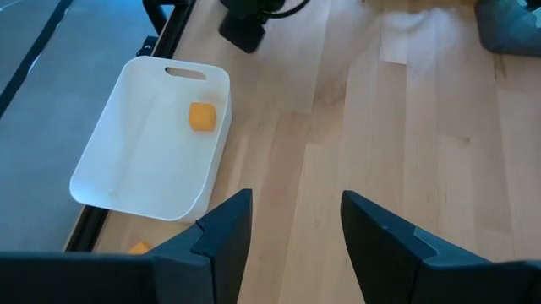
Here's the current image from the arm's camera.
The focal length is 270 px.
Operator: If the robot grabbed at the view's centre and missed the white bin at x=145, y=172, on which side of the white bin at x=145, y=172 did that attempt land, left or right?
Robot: right
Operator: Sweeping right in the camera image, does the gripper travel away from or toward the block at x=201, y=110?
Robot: away from
